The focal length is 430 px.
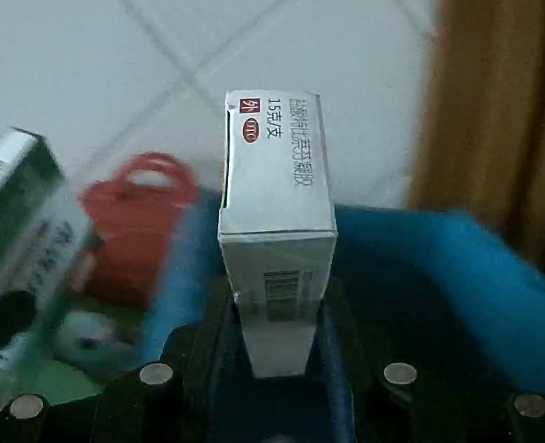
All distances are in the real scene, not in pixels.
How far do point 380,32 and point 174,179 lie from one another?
1.531 ft

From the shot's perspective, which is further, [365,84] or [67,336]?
[365,84]

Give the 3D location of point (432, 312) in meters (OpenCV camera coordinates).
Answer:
(0.245, 0.145, 0.632)

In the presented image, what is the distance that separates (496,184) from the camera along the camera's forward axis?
74.6cm

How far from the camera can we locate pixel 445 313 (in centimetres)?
59.9

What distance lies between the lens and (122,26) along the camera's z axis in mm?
704

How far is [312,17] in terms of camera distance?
28.50 inches

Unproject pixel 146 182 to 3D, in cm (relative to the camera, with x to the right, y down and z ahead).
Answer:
(-22.3, -6.5, 74.4)

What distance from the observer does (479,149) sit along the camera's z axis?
2.434 feet

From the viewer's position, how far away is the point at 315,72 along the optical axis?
76.3 centimetres

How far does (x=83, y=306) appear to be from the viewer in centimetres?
67.7

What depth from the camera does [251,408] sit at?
22.47 inches

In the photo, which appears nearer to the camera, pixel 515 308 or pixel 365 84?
pixel 515 308

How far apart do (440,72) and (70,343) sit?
743mm

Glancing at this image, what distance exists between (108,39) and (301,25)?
36.0 cm

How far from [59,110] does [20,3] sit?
225 mm

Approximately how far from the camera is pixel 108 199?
0.683m

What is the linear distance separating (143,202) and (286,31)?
1.287 feet

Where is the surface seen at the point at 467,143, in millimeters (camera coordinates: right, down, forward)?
(363, -139, 744)

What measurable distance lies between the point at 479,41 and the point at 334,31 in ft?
0.893

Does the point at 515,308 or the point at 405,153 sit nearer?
the point at 515,308
